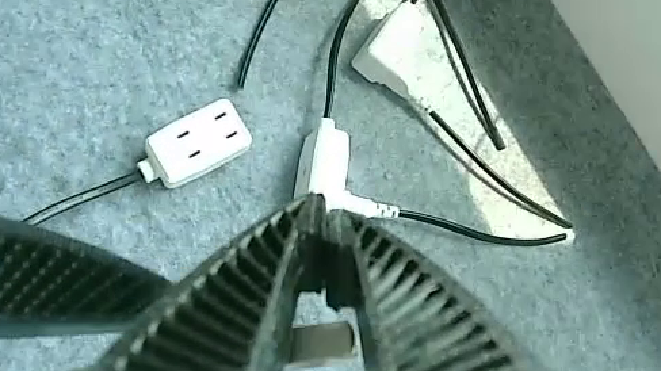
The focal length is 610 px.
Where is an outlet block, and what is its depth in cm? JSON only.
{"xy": [198, 140], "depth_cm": 29.1}
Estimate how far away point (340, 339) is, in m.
0.128
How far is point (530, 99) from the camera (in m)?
0.388
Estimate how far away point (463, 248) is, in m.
0.347
